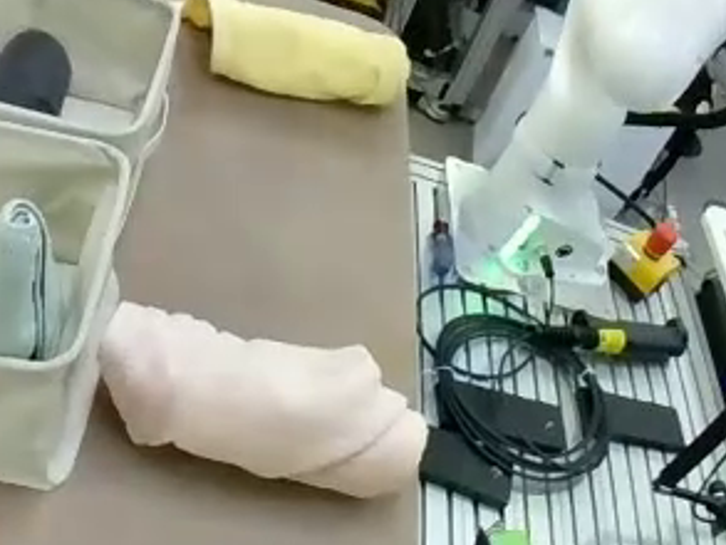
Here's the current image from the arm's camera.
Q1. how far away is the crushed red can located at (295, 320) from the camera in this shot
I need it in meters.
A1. The camera can't see the crushed red can from here.

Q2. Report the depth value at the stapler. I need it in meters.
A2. I can't find the stapler in this picture.

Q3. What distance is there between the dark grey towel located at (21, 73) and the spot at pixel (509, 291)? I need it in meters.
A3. They're about 0.653 m apart.

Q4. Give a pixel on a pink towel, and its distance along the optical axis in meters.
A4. (256, 409), 0.591 m

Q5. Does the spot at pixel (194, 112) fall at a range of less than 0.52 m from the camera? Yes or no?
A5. No

